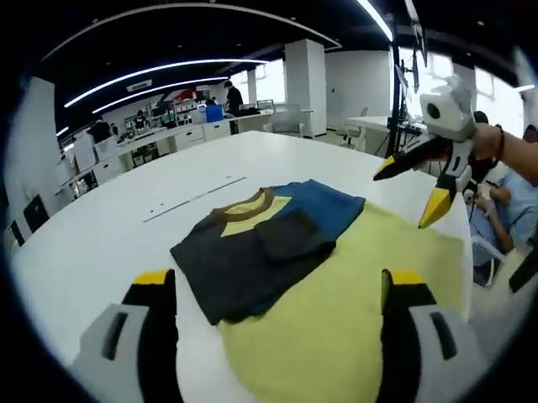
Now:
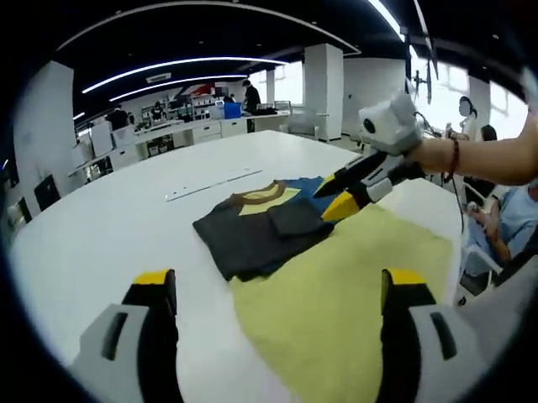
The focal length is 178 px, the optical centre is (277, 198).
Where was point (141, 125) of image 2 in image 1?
[125, 135]
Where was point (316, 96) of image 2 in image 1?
[298, 92]
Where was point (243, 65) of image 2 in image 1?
[224, 67]
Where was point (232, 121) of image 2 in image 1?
[214, 124]
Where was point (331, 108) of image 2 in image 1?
[315, 104]
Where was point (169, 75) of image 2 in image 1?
[150, 82]
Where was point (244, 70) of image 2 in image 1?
[225, 71]
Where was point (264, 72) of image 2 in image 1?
[245, 72]
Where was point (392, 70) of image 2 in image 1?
[374, 62]
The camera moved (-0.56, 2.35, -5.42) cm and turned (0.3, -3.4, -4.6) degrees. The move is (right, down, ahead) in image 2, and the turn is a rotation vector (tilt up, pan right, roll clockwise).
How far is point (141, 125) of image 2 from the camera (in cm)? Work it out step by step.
Same point in image 1: (125, 135)
Lens distortion: too large to triangulate
Depth ≈ 370.2 cm
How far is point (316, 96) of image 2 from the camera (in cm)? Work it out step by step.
Same point in image 1: (298, 92)
Lens distortion: too large to triangulate
Depth ≈ 390.6 cm
